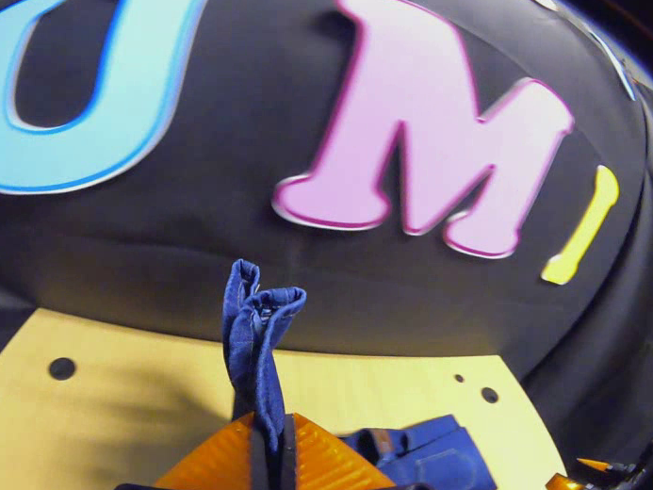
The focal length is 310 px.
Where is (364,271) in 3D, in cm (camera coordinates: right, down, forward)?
(4.7, 3.7, 36.9)

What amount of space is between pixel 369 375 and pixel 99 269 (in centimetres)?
50.9

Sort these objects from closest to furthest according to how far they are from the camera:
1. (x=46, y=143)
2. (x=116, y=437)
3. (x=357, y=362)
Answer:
(x=46, y=143) → (x=116, y=437) → (x=357, y=362)

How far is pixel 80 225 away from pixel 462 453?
2.240ft

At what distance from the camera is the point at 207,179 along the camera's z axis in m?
0.251

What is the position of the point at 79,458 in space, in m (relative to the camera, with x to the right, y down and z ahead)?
(-0.299, 0.299, 0.184)

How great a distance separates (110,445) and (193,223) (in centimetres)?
34.9

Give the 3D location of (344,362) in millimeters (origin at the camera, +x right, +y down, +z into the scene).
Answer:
(41, 257, 547)

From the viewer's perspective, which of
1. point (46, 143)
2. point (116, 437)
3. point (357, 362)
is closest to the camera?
point (46, 143)

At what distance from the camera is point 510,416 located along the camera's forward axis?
0.492 m

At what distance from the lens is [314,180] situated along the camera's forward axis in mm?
277

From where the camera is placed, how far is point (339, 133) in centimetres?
25.3

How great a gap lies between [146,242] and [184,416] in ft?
0.923

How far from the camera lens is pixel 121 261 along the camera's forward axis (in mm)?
293

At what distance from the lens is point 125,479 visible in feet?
0.633

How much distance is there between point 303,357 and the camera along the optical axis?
0.525 meters

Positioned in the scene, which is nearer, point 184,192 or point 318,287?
point 184,192

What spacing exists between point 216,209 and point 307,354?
1.266 ft

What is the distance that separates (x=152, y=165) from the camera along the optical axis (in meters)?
0.228

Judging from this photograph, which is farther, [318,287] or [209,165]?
[318,287]

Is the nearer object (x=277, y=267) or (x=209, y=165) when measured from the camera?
(x=209, y=165)

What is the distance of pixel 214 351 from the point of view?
45.7 centimetres

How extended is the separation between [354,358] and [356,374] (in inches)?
1.71
